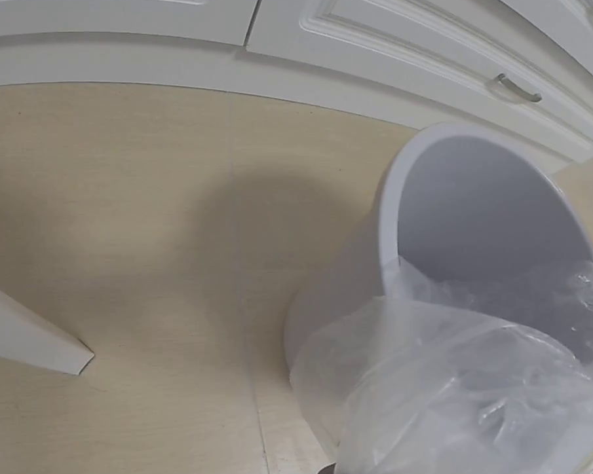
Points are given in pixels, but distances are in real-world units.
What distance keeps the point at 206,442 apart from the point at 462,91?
0.570 meters

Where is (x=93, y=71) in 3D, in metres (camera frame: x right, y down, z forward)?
(-0.255, -0.211, 0.386)

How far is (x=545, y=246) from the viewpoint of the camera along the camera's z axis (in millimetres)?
242

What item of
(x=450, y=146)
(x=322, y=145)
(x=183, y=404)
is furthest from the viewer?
(x=322, y=145)

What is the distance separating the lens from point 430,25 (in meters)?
0.365

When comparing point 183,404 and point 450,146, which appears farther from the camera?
point 183,404

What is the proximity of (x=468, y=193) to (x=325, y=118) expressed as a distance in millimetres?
305

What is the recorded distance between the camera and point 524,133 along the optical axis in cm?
56.5

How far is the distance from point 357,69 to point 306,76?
0.069 meters

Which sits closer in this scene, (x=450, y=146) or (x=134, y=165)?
(x=450, y=146)

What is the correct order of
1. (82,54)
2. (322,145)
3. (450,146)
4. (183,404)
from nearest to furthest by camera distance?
(450,146) < (183,404) < (82,54) < (322,145)

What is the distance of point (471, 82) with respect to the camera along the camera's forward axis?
0.453 metres

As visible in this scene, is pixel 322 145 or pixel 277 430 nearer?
pixel 277 430

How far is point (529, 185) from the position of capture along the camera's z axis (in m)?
0.233

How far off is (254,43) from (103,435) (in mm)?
437

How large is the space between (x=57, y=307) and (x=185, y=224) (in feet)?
0.510

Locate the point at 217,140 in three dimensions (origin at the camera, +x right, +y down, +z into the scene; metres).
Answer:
(-0.100, -0.122, 0.429)

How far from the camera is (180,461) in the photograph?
0.892 feet

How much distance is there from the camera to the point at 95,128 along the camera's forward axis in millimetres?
383

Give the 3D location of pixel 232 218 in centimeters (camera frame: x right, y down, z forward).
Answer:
(-7.3, -2.2, 39.4)

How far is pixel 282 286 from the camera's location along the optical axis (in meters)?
0.380

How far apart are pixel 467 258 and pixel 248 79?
0.355 meters

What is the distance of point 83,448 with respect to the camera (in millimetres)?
250
